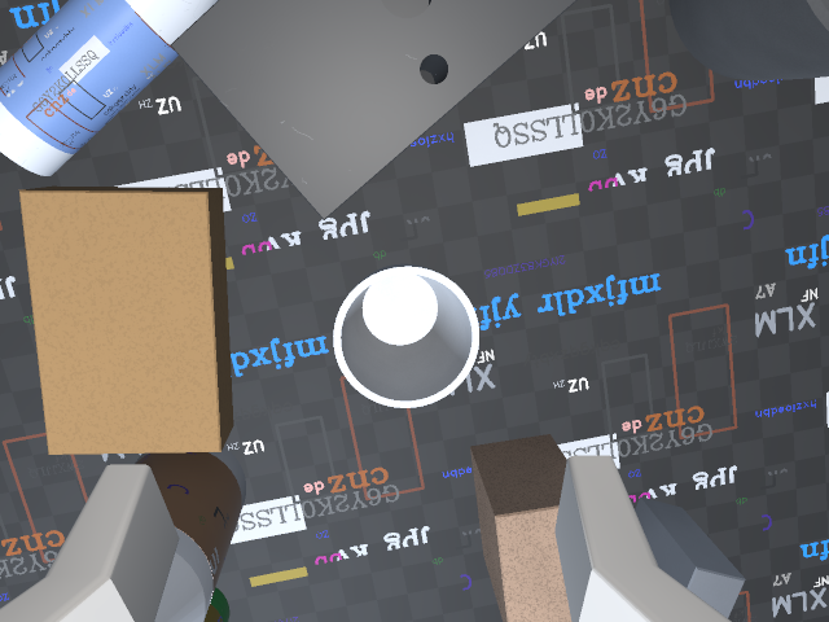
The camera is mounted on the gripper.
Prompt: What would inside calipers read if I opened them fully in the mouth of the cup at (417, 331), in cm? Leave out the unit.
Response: 5.6

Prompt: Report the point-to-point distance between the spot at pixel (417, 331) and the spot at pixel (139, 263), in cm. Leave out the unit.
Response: 13.7

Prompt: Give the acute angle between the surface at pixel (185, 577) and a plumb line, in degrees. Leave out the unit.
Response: 31

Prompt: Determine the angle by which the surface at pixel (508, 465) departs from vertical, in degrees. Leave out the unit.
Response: 0

